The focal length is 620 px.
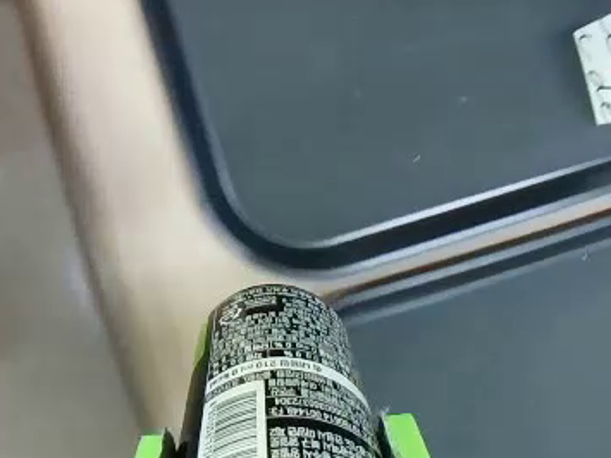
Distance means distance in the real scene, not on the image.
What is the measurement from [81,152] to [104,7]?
74 millimetres

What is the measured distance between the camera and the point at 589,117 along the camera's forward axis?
34.0 centimetres

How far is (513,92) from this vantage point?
33.0 cm

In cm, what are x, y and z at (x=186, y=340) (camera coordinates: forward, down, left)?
(30.5, 5.6, 5.9)

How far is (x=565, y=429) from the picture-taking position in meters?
0.351

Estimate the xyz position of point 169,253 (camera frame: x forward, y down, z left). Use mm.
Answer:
(301, 12, 66)

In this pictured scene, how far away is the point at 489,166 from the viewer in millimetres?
329

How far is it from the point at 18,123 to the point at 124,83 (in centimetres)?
5.7

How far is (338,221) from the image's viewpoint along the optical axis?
315 mm

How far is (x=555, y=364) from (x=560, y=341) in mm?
13

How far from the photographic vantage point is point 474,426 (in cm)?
33.7

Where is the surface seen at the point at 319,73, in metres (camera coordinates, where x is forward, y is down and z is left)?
(0.308, -0.078, -0.008)

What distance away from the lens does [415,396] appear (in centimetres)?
32.8

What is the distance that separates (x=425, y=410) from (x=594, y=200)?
156mm

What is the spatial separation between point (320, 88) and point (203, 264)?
0.105m

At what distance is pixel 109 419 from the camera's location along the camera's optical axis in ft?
0.982

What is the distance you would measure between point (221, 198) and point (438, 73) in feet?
0.433

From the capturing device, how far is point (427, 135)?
32.1 centimetres
